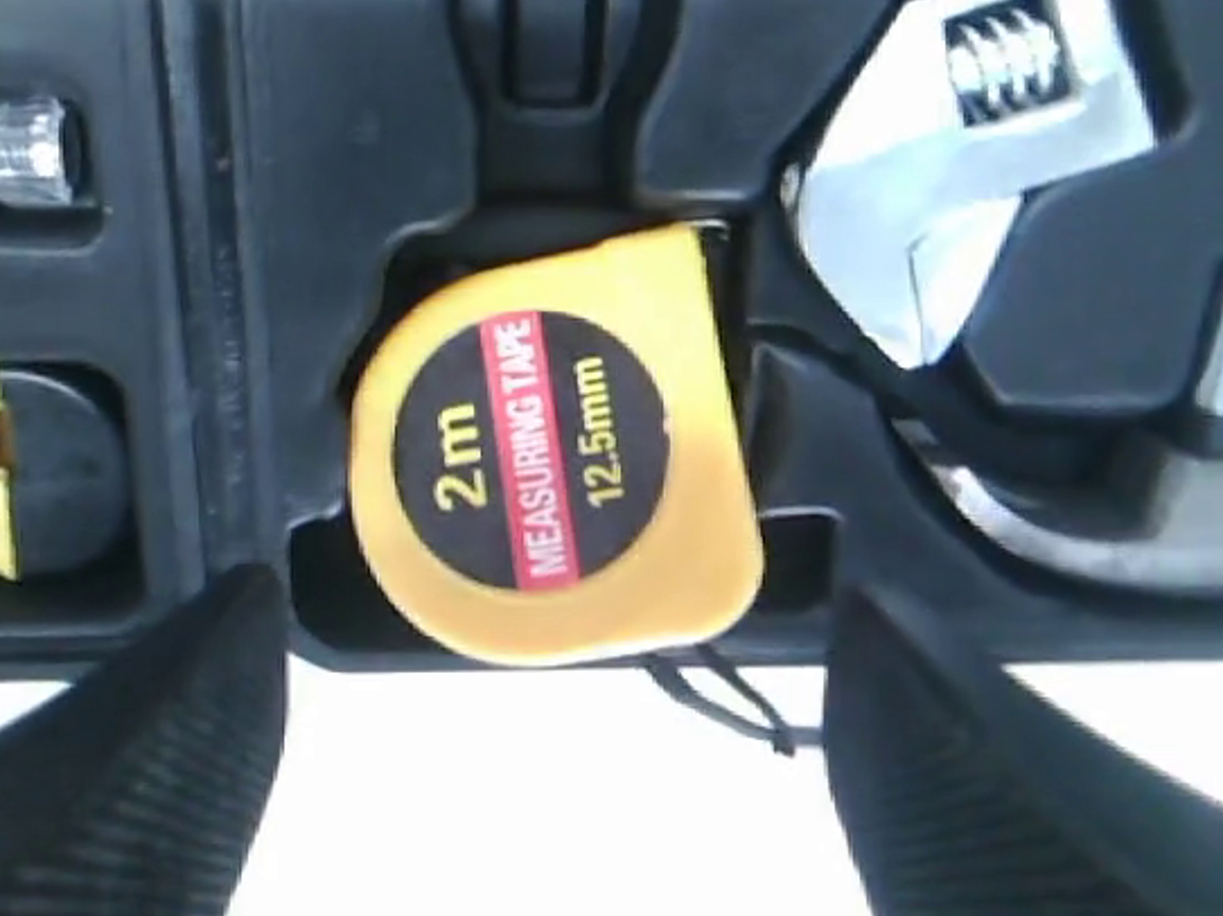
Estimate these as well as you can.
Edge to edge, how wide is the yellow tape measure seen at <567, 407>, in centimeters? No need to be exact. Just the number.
6
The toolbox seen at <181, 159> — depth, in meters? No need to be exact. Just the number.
0.15
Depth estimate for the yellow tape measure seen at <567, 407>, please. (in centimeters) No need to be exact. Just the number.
16
